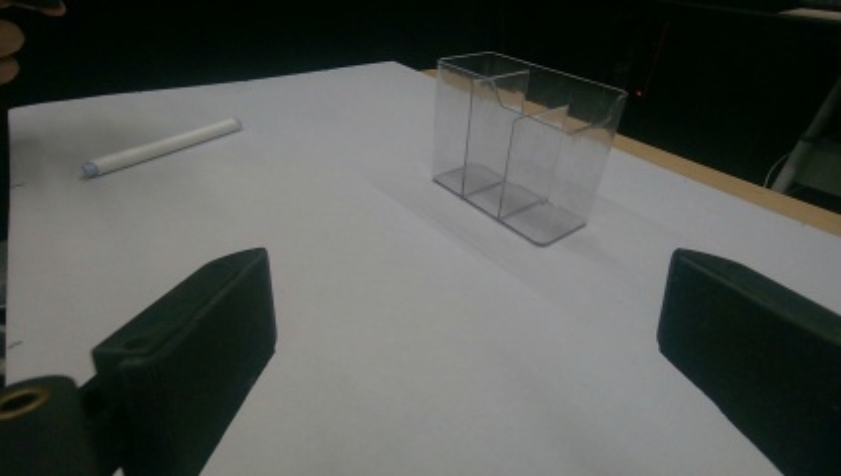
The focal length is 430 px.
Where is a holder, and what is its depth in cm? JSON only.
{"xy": [526, 118], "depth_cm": 27.4}
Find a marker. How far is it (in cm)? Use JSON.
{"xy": [131, 155], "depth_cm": 37.2}
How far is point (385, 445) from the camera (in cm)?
18.0
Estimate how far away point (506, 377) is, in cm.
21.2
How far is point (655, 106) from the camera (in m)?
2.11
